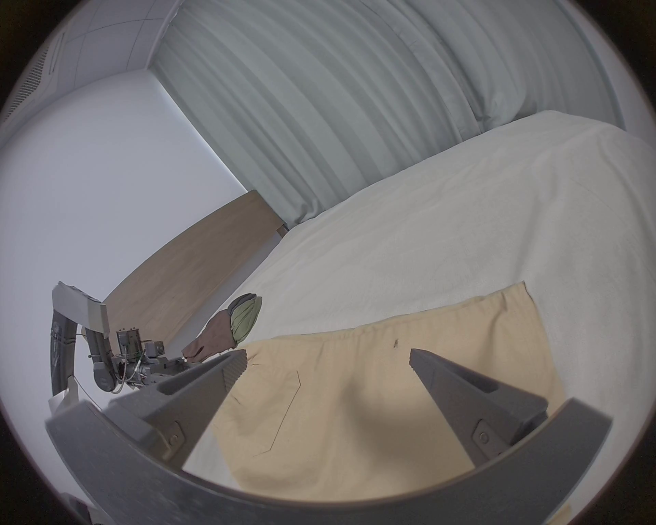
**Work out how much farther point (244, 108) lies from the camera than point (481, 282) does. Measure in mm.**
755 millimeters.

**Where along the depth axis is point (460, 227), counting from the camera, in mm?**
258 millimeters.

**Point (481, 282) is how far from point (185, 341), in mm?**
1154 millimeters.

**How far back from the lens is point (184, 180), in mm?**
982 millimeters.

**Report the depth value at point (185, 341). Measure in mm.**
734 millimeters.

